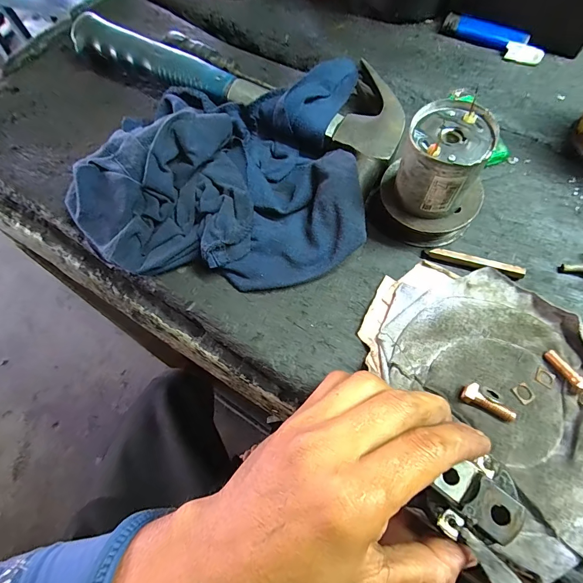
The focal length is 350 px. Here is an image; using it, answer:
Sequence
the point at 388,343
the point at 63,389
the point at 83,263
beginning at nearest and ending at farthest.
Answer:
the point at 388,343 < the point at 83,263 < the point at 63,389

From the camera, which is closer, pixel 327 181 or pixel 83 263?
pixel 327 181

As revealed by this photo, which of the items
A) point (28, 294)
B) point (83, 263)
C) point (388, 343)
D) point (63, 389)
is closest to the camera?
point (388, 343)

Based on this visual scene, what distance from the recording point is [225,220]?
25.0 cm

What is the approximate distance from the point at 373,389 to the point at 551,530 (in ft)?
0.379

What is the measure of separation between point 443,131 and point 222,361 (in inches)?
8.42

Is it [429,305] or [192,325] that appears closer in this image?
[429,305]

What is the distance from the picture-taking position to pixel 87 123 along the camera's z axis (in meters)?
0.345

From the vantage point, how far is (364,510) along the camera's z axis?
131 mm

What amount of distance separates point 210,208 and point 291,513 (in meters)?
0.200

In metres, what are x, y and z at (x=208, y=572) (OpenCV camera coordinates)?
(-0.037, 0.123, 0.153)

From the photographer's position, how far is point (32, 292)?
121.5cm

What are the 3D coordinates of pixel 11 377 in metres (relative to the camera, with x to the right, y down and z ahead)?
(-0.882, 0.272, 1.097)

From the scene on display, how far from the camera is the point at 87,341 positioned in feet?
3.709

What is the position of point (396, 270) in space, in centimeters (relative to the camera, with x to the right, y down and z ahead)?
(7.7, -1.5, 25.7)

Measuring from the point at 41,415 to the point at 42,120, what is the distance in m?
1.014

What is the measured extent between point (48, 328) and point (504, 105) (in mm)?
1362

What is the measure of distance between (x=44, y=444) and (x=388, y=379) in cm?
118.8

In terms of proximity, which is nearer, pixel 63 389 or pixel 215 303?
pixel 215 303

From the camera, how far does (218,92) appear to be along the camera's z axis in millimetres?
309

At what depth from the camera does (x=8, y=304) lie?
122.8 centimetres

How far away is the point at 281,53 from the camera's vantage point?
379 mm

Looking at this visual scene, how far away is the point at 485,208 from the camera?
0.892ft
